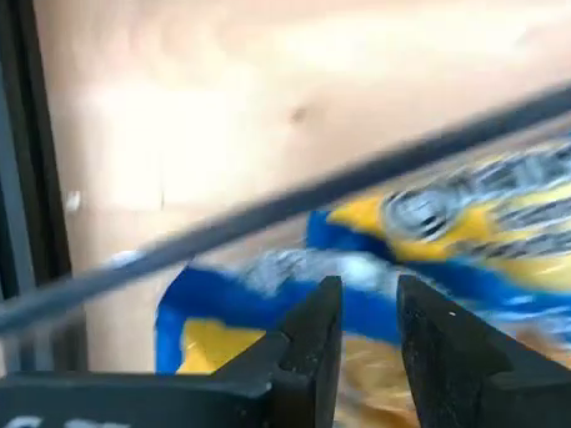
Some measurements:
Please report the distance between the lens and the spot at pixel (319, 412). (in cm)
~6.1 cm
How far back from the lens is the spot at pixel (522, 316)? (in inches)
~4.5 in
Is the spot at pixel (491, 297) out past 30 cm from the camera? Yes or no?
no
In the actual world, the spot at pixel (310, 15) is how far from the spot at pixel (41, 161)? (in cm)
~11.9 cm
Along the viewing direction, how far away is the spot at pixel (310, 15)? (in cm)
~15.4 cm
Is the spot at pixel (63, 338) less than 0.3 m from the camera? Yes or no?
yes
